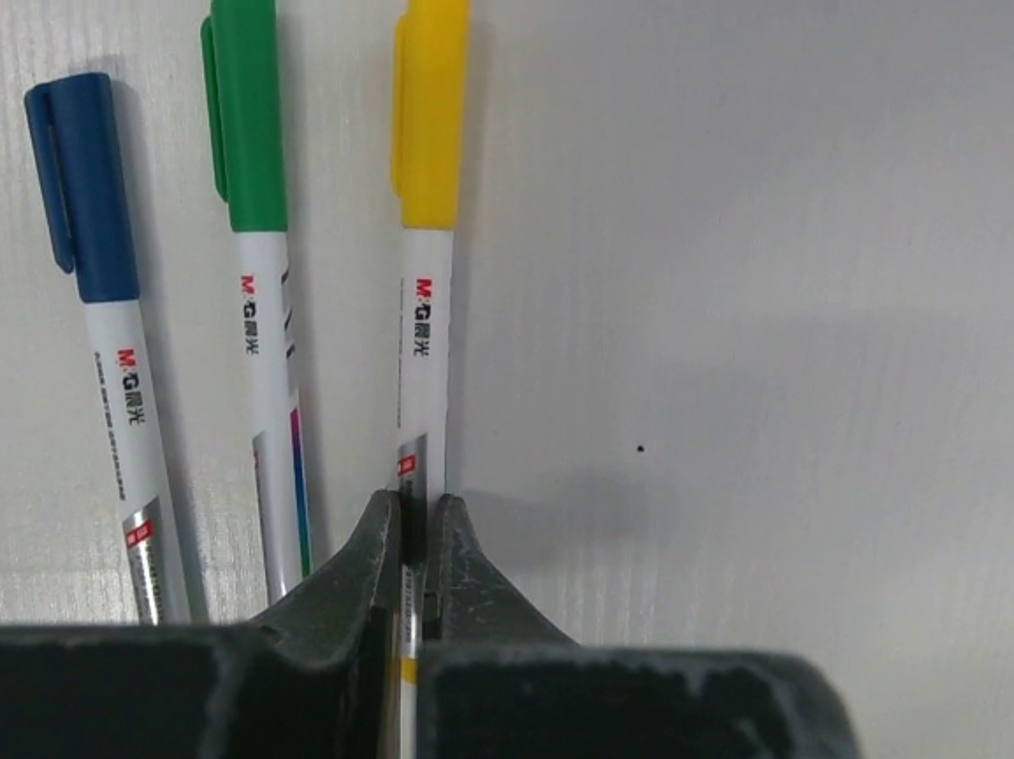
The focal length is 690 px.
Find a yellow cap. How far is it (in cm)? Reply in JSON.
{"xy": [431, 36], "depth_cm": 12.1}
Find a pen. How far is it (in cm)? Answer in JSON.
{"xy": [72, 122], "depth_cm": 12.3}
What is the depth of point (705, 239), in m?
0.144
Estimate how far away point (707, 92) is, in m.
0.137
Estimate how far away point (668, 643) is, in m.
0.166
